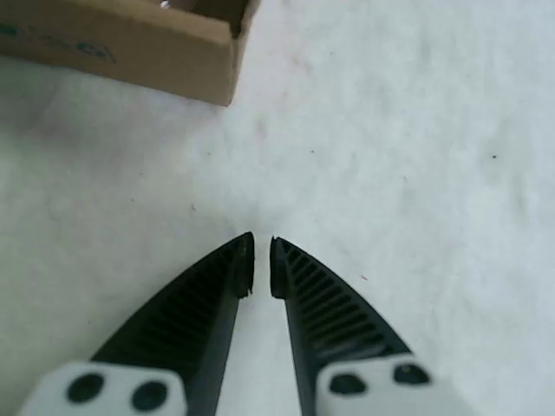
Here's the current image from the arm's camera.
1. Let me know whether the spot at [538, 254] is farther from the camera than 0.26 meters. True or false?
false
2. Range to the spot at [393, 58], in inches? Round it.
7 inches
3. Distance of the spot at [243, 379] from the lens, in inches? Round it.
6 inches
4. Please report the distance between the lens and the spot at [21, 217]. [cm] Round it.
15 centimeters
